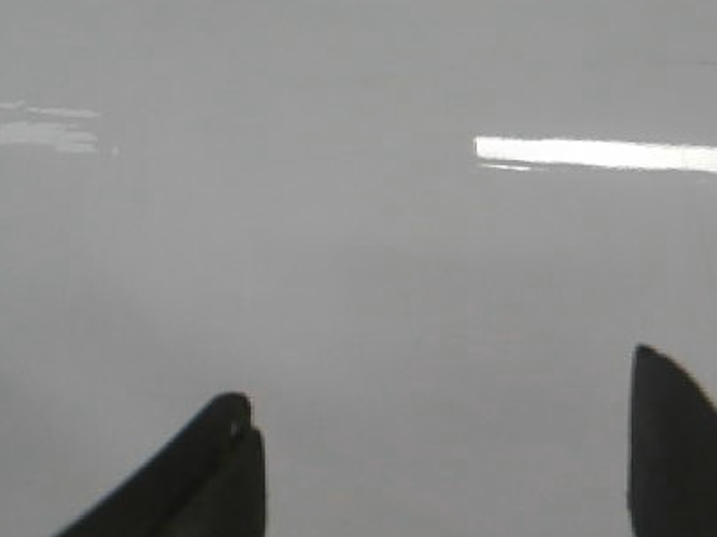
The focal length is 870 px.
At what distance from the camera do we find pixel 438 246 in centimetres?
40.1

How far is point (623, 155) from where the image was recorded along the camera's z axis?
14.83 inches

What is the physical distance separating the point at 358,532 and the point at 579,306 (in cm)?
14.9

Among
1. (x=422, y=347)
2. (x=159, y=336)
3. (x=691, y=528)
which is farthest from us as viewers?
(x=159, y=336)

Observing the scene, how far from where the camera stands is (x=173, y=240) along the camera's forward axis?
42.9 centimetres

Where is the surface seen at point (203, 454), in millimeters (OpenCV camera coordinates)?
(-16, 20, 97)

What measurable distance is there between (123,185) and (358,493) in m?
0.184

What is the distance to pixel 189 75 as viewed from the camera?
0.418 metres

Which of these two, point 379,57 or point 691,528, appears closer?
point 691,528

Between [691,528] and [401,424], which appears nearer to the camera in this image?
[691,528]

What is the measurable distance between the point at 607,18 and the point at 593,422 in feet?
0.591

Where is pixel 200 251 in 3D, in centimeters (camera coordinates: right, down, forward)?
(-7.5, -0.8, 42.6)

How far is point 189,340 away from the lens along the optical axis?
0.432m

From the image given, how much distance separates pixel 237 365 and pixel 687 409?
0.342m

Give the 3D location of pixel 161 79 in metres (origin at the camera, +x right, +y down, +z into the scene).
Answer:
(-0.093, -0.090, 0.421)

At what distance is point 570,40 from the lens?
0.376m

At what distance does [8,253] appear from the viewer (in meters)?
0.446

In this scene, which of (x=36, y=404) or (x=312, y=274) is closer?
(x=312, y=274)

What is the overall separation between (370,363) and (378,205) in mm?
74

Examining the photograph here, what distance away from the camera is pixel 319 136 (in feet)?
1.339

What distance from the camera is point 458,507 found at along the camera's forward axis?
0.413 meters

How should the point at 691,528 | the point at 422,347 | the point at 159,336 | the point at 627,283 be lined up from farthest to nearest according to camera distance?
the point at 159,336 → the point at 422,347 → the point at 627,283 → the point at 691,528

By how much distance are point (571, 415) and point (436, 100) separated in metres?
0.155
